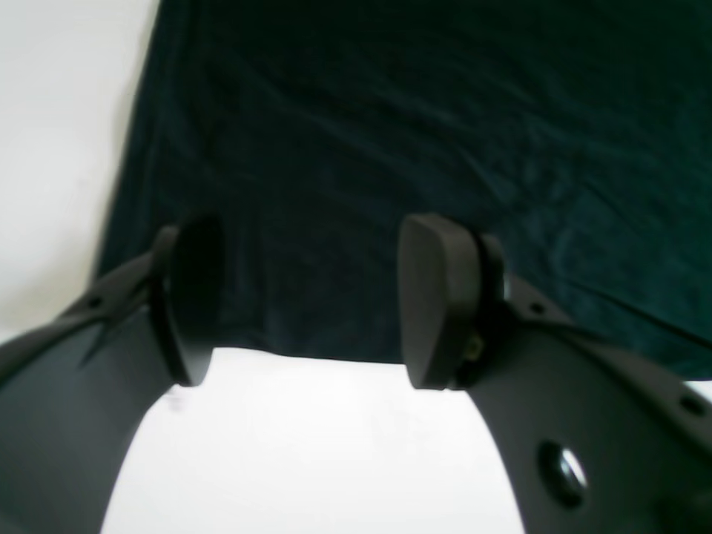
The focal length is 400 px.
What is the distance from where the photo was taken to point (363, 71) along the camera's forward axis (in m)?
0.274

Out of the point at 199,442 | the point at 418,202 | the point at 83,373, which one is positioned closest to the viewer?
the point at 83,373

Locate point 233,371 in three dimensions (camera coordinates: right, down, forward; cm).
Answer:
(-6.0, 5.1, 19.4)

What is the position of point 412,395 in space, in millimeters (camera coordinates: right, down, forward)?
(28, 65, 208)

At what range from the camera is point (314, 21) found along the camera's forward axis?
0.282 meters

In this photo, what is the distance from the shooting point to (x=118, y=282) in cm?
8.3

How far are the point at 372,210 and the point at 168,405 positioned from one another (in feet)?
0.493

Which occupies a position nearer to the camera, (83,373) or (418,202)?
(83,373)

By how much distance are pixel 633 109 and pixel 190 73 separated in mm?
319

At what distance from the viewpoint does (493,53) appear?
30.7 cm

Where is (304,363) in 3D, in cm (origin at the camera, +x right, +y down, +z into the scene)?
(-2.7, 4.9, 20.2)

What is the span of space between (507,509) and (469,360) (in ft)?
0.503

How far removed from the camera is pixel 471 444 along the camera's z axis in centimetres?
20.6

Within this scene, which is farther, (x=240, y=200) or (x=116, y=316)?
(x=240, y=200)

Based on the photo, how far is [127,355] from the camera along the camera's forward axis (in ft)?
0.249

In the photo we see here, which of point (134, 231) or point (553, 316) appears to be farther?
point (134, 231)

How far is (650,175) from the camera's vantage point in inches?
11.81

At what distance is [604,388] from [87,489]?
0.289 feet

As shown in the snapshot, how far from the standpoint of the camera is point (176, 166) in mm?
221

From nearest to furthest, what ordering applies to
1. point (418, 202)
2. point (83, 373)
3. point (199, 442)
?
point (83, 373) < point (199, 442) < point (418, 202)

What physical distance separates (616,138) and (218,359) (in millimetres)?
309

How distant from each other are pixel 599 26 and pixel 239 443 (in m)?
0.407

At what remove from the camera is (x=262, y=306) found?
0.207m
